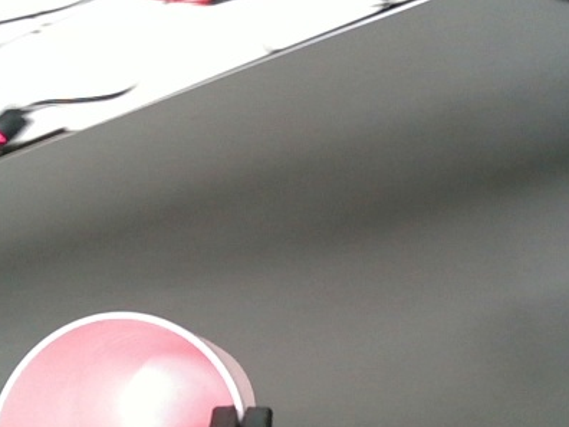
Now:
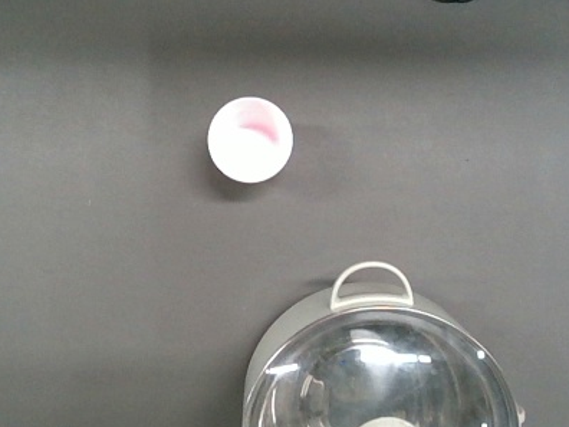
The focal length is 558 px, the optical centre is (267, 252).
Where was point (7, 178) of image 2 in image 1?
[371, 366]
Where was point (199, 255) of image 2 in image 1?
out of view
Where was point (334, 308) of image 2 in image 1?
out of view
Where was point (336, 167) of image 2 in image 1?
out of view
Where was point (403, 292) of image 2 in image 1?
out of view
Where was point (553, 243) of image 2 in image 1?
out of view
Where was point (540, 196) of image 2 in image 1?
out of view
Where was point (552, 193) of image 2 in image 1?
out of view
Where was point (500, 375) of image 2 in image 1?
out of view
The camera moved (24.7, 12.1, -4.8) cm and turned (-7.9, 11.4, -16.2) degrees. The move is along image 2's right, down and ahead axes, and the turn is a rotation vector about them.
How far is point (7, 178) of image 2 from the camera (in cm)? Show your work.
Match in image 1: (371, 366)
Lens distortion: small
Without the rotation = (371, 366) rotated by (7.9, -11.4, 16.2) degrees = (235, 296)
Parallax in x = 235 - 7 = 228 px
Pixels from centre = 235 - 267 = -32 px
Depth = (focal length · move right - pixels from centre · move ahead) / parallax = (558 · 24.7 - (-32) · (-4.8)) / 228 = (13782.6 - 153.6) / 228 = 13629 / 228 = 59.8 cm
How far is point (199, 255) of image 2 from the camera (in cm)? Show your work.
Match in image 1: out of view, so can't triangulate
Estimated depth ≈ 59.6 cm
